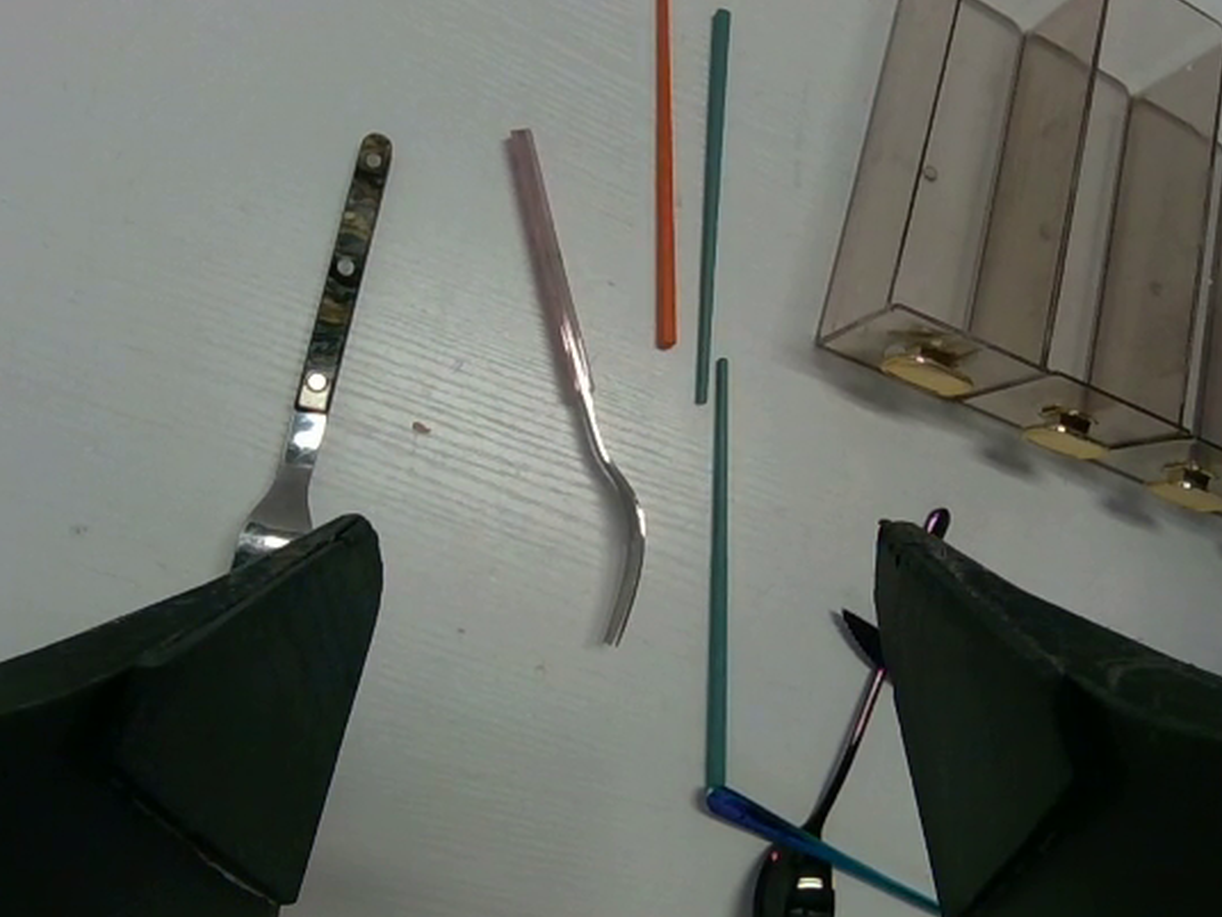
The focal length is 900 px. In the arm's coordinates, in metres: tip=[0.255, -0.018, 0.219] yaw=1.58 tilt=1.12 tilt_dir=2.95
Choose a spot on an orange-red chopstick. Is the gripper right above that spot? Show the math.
Orange-red chopstick: at (664, 7)
Spot straight below the gripper: (439, 584)
Gap right in the picture ~ 0.086 m
Gap up in the picture ~ 0.261 m
Picture right, in the arm's axes = (cos(yaw), sin(yaw)) = (cos(1.58), sin(1.58)) = (-0.009, 1.000)
Picture up, in the arm's axes = (-sin(yaw), cos(yaw)) = (-1.000, -0.009)
Move = gap right * picture right + gap up * picture up = 0.086 * (-0.009, 1.000) + 0.261 * (-1.000, -0.009) = (-0.262, 0.084) m
New position = tip + move = (0.255, -0.018) + (-0.262, 0.084) = (-0.007, 0.066) m
Distance to move = sqrt((-0.262)**2 + 0.084**2) = 0.275 m
Lined up (within 0.02 m)? 0.275 >= 0.02, so no
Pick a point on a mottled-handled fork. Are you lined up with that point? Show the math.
Mottled-handled fork: at (279, 521)
Spot straight below the gripper: (439, 584)
Gap right in the picture ~ -0.059 m
Gap up in the picture ~ 0.022 m
Picture right, in the arm's axes = (cos(yaw), sin(yaw)) = (cos(1.58), sin(1.58)) = (-0.009, 1.000)
Picture up, in the arm's axes = (-sin(yaw), cos(yaw)) = (-1.000, -0.009)
Move = gap right * picture right + gap up * picture up = -0.059 * (-0.009, 1.000) + 0.022 * (-1.000, -0.009) = (-0.021, -0.059) m
New position = tip + move = (0.255, -0.018) + (-0.021, -0.059) = (0.234, -0.077) m
Distance to move = sqrt((-0.021)**2 + (-0.059)**2) = 0.063 m
Lined up (within 0.02 m)? 0.063 >= 0.02, so no
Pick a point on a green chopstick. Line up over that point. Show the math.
Green chopstick: at (721, 19)
Spot straight below the gripper: (439, 584)
Gap right in the picture ~ 0.115 m
Gap up in the picture ~ 0.263 m
Picture right, in the arm's axes = (cos(yaw), sin(yaw)) = (cos(1.58), sin(1.58)) = (-0.009, 1.000)
Picture up, in the arm's axes = (-sin(yaw), cos(yaw)) = (-1.000, -0.009)
Move = gap right * picture right + gap up * picture up = 0.115 * (-0.009, 1.000) + 0.263 * (-1.000, -0.009) = (-0.264, 0.113) m
New position = tip + move = (0.255, -0.018) + (-0.264, 0.113) = (-0.009, 0.095) m
Distance to move = sqrt((-0.264)**2 + 0.113**2) = 0.287 m
Lined up to begin with (within 0.02 m)? 0.287 >= 0.02, so no
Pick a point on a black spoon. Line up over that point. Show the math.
Black spoon: at (796, 886)
Spot straight below the gripper: (439, 584)
Gap right in the picture ~ 0.144 m
Gap up in the picture ~ -0.118 m
Picture right, in the arm's axes = (cos(yaw), sin(yaw)) = (cos(1.58), sin(1.58)) = (-0.009, 1.000)
Picture up, in the arm's axes = (-sin(yaw), cos(yaw)) = (-1.000, -0.009)
Move = gap right * picture right + gap up * picture up = 0.144 * (-0.009, 1.000) + (-0.118) * (-1.000, -0.009) = (0.117, 0.145) m
New position = tip + move = (0.255, -0.018) + (0.117, 0.145) = (0.372, 0.127) m
Distance to move = sqrt(0.117**2 + 0.145**2) = 0.186 m
Lined up to begin with (within 0.02 m)? 0.186 >= 0.02, so no
